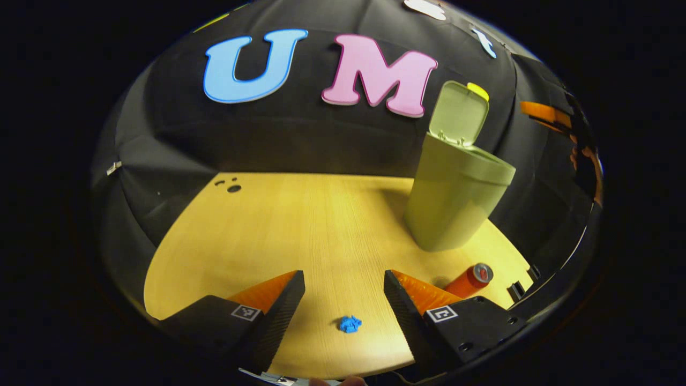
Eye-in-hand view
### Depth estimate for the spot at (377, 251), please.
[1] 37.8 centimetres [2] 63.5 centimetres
1

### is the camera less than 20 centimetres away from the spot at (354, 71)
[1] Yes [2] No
2

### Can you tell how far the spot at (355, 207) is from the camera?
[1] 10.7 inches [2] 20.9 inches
2

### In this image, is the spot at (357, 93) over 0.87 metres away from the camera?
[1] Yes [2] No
2

